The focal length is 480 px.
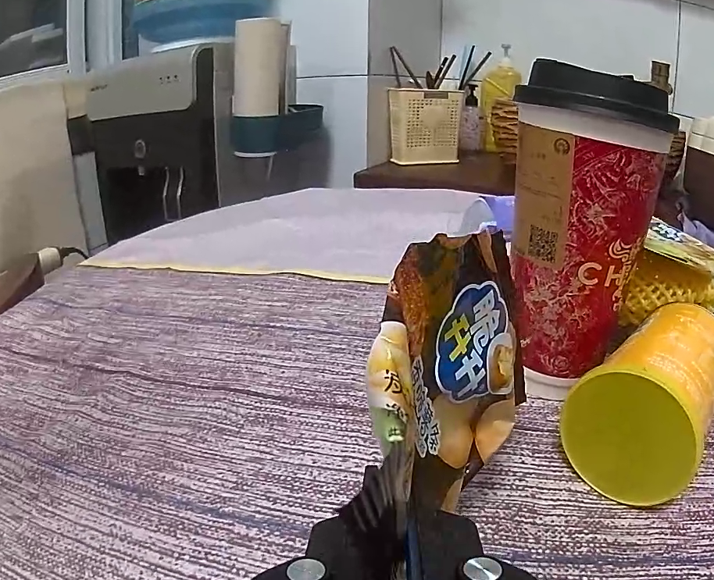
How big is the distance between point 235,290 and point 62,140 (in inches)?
27.89

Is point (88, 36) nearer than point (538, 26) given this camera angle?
Yes

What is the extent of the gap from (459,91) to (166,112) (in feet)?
1.815

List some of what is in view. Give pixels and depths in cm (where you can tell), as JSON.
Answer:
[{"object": "tipped yellow can", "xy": [647, 410], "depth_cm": 16.7}, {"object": "black lid", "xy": [598, 94], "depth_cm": 18.3}, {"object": "crinkly brown-and-yellow snack wrapper", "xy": [445, 371]}, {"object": "purple woven cloth", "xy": [158, 426], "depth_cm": 24.1}]

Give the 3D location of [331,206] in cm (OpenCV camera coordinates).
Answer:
(-3.3, -10.7, 60.5)

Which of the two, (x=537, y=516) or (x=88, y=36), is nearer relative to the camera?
(x=537, y=516)

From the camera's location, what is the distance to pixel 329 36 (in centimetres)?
84.7

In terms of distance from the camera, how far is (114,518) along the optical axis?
0.595ft

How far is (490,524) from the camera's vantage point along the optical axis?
0.597 feet

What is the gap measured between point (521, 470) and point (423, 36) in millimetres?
1069

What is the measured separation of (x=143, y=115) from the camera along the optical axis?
74.6 centimetres

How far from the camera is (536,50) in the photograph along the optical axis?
1020 millimetres

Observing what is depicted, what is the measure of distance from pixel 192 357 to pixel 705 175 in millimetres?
741

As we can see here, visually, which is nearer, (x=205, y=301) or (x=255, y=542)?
(x=255, y=542)

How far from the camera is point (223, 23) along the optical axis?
764 millimetres

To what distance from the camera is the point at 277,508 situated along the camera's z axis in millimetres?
194

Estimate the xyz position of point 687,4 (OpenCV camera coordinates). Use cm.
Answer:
(74.8, -72.2, 78.6)

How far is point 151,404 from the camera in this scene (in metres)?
0.257
